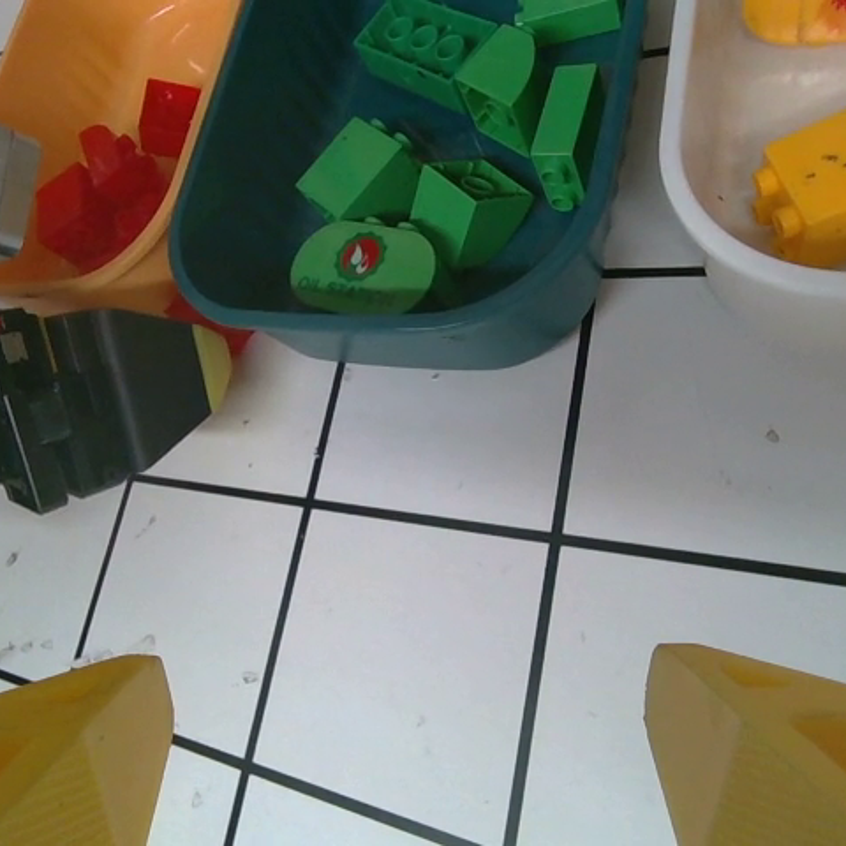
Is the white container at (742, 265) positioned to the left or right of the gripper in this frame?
right

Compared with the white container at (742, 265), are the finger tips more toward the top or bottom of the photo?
Bottom

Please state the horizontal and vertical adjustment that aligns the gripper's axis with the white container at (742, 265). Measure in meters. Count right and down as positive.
0.086, -0.032

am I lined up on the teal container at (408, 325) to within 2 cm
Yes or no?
Yes

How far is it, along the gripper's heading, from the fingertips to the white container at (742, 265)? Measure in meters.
0.105

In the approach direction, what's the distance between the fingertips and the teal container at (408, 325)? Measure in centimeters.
13.1

